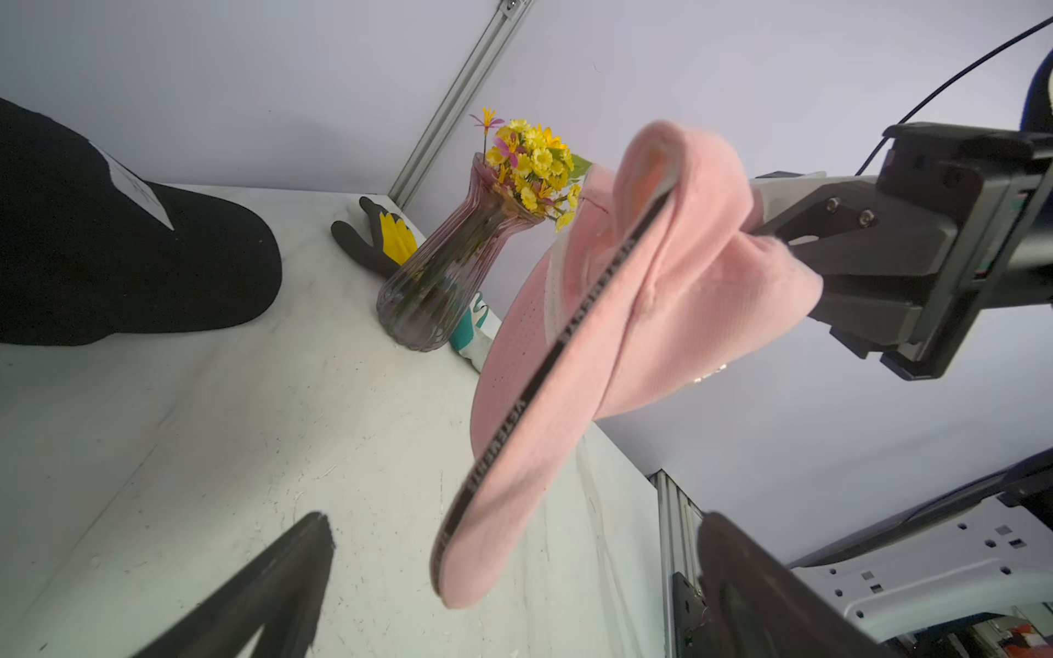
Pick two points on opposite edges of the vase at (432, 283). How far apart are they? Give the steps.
Real size ≈ 21.1 cm
Edges: (391, 336), (504, 193)
Size in the image = √((504 − 391)² + (336 − 193)²) = 182 px
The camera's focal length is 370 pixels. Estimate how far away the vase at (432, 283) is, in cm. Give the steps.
Depth = focal length × real size / size in the image = 370 × 21.1 / 182 = 42.9 cm
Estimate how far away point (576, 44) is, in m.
0.58
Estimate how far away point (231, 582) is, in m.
0.07
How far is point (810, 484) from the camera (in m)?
0.65
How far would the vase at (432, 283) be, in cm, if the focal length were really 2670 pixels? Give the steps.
Depth = focal length × real size / size in the image = 2670 × 21.1 / 182 = 309.5 cm
